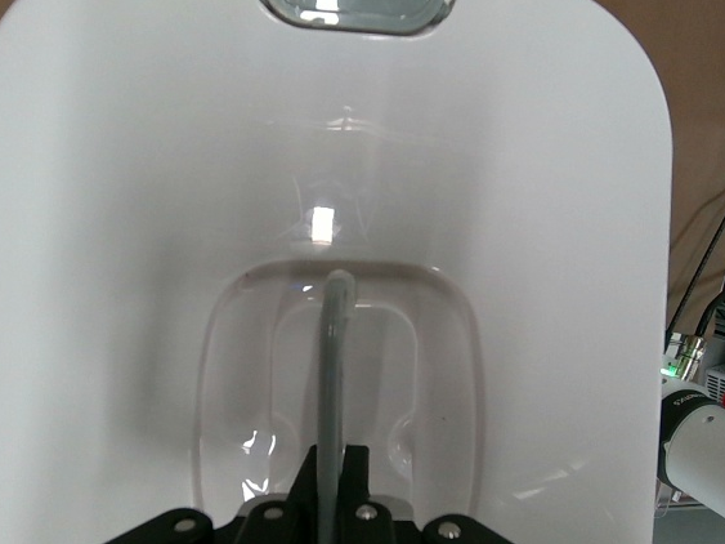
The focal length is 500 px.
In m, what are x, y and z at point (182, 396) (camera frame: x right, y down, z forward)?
(-0.068, 0.047, 0.186)

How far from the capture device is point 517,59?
188 mm

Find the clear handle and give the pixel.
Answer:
[332, 359]

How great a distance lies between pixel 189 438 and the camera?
185mm

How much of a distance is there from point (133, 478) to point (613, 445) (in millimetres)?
186

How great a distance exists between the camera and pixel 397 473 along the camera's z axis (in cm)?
19.7

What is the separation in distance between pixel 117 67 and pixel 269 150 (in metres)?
0.057

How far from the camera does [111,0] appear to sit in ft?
0.548

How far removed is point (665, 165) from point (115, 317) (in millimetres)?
212

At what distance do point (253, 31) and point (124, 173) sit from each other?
0.221 feet

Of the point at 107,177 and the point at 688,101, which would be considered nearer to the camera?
the point at 107,177

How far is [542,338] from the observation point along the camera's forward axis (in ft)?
0.652

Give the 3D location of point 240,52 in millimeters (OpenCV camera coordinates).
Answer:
(-43, -77, 177)

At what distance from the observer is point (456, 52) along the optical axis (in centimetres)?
18.6

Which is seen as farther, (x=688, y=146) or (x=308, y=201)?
(x=688, y=146)

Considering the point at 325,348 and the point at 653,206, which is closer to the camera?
the point at 325,348

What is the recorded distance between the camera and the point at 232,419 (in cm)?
18.7

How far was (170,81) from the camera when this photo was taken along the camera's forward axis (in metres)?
0.175
